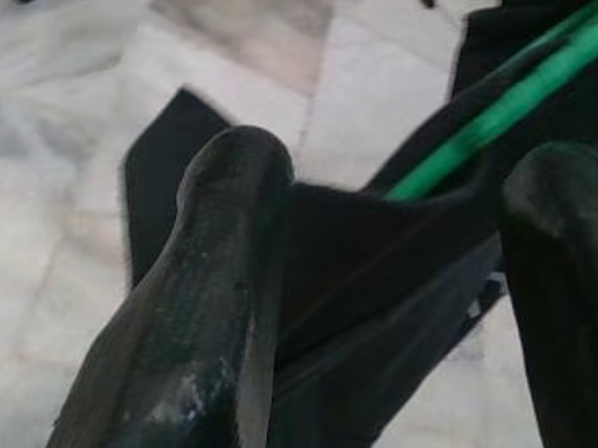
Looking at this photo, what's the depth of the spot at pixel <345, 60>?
109.7 centimeters

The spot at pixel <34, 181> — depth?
87.6 centimeters

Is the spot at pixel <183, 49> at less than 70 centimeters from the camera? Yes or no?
no

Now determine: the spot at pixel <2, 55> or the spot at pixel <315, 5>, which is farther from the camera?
the spot at pixel <315, 5>

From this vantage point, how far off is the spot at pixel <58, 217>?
86.1 centimeters

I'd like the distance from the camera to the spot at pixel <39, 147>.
89.7 centimeters

